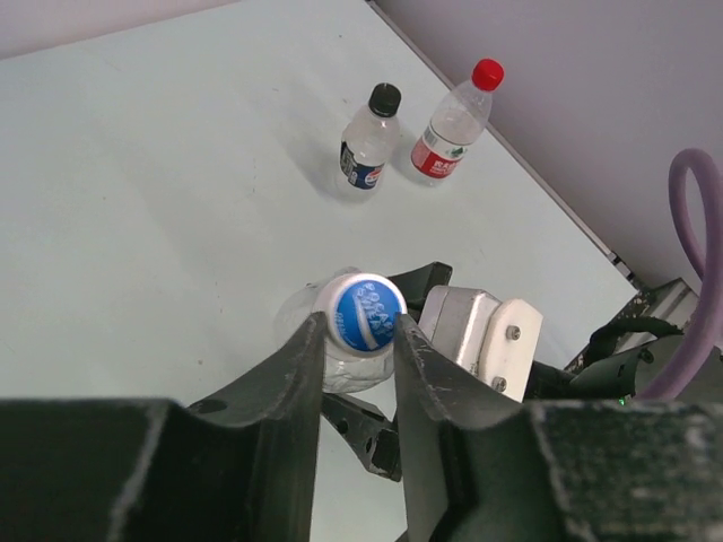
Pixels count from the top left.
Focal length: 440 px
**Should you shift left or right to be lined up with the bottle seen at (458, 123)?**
right

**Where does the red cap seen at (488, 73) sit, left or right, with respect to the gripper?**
right

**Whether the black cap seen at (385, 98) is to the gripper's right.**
Yes.

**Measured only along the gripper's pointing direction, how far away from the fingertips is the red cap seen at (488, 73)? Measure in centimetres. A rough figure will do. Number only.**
38

